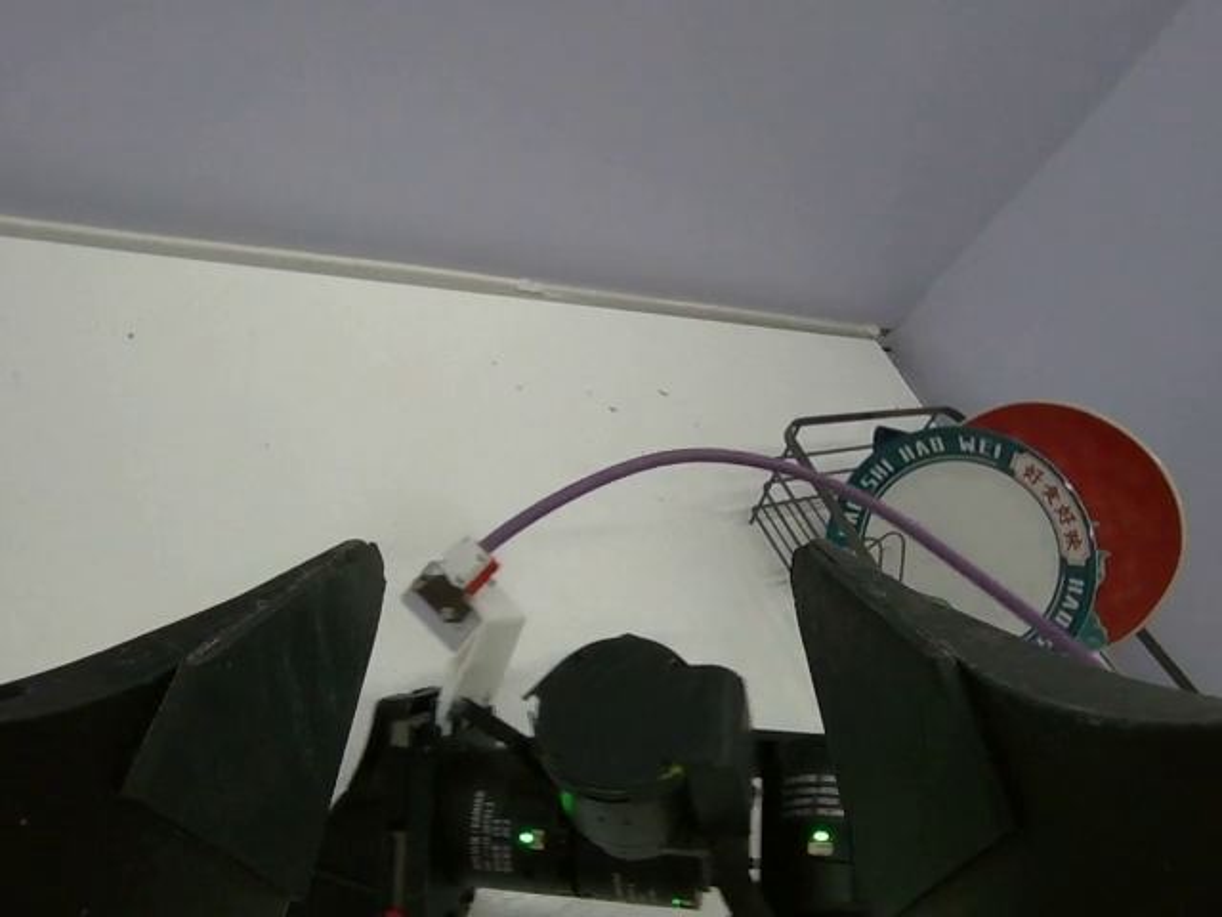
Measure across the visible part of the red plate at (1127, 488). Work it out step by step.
Real size ≈ 17.1 cm
Edges: (1038, 404), (1163, 594)
Size in pixels = √((1163 - 1038)² + (594 - 404)²) = 227 px
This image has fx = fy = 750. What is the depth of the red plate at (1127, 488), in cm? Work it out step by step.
Depth = focal length · real size / size in pixels = 750 · 17.1 / 227 = 56.5 cm
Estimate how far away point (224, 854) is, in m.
0.091
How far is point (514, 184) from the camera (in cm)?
66.4
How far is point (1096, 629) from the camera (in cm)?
58.0
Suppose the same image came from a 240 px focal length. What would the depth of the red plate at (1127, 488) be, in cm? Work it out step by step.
Depth = focal length · real size / size in pixels = 240 · 17.1 / 227 = 18.1 cm
